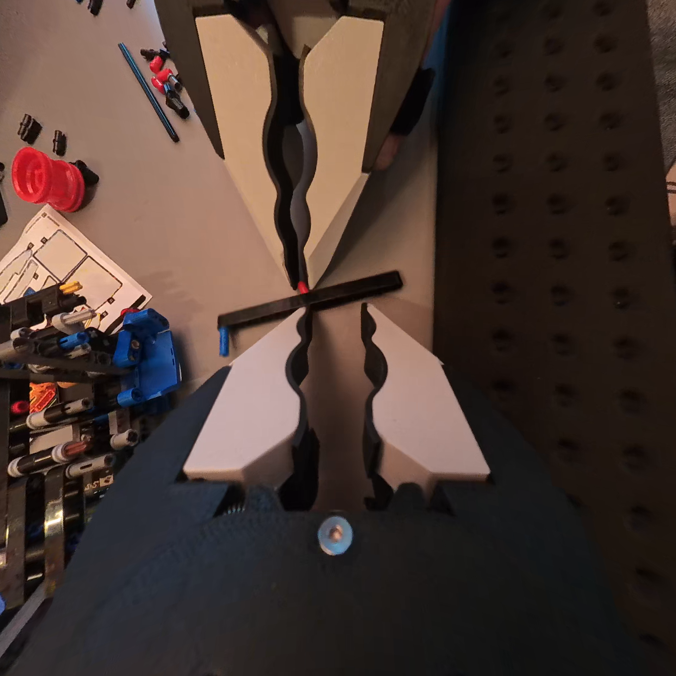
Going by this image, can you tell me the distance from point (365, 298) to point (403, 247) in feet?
0.116

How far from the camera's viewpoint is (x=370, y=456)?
0.075 metres

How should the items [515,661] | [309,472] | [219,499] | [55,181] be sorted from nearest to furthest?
[515,661] < [219,499] < [309,472] < [55,181]

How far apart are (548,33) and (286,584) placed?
0.797 feet

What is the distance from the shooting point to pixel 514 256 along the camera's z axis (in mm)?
129

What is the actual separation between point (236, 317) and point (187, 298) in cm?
3.7

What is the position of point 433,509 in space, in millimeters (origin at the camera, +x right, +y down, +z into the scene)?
(22, 39, 64)

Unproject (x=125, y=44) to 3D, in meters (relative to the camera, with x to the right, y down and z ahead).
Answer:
(-0.154, -0.212, 0.205)

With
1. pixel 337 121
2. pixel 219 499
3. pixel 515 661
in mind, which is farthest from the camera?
pixel 337 121

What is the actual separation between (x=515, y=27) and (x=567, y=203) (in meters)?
0.100

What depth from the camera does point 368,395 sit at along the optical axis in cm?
14.7

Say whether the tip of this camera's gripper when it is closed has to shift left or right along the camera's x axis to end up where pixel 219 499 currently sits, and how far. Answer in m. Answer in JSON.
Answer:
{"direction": "left", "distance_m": 0.024}

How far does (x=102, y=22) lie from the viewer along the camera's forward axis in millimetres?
212

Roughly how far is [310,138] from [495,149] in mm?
106

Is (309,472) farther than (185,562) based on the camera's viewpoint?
Yes

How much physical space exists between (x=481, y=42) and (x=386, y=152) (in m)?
0.093

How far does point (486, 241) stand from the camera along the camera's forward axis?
0.132 m

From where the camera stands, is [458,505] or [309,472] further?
[309,472]

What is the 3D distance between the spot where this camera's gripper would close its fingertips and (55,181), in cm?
18.8

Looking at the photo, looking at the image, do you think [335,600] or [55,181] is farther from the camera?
[55,181]

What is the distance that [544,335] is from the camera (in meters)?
0.122

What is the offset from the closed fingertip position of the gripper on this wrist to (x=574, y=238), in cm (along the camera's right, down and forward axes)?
(10.5, -2.9, -2.5)

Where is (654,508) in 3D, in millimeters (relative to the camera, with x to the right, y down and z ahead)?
(119, 64, 107)

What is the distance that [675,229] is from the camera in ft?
0.453

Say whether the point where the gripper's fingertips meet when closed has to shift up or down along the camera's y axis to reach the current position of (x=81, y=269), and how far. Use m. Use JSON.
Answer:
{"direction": "up", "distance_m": 0.028}

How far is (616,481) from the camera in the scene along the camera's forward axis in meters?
0.110

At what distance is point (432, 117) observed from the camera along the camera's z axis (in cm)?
16.6
